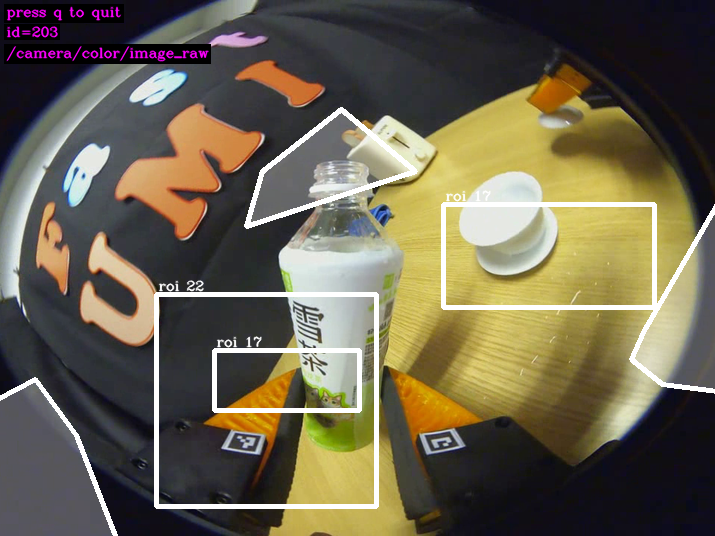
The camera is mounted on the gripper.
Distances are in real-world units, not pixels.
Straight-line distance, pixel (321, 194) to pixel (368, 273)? Approximately 4.6 centimetres
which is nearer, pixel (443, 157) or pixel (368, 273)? Pixel (368, 273)
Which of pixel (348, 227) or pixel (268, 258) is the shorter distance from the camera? Pixel (348, 227)
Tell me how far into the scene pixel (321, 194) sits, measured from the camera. Approximately 10.2 centimetres
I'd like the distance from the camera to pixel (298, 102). Approximately 50.6 centimetres
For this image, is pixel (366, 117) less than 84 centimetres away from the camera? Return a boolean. True
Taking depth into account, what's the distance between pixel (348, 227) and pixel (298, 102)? Approximately 67.6 centimetres
